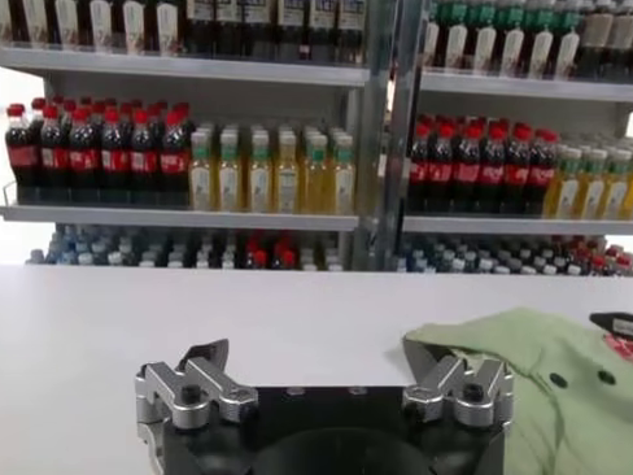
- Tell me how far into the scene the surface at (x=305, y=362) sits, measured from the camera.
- About 39.5 centimetres.
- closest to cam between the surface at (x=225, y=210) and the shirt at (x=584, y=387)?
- It's the shirt at (x=584, y=387).
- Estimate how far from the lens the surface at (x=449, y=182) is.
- 117.3 centimetres or so.
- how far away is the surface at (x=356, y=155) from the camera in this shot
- It's about 111.9 centimetres away.
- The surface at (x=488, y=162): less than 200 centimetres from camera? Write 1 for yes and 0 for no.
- 1
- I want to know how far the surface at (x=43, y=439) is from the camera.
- Maybe 28.5 centimetres.
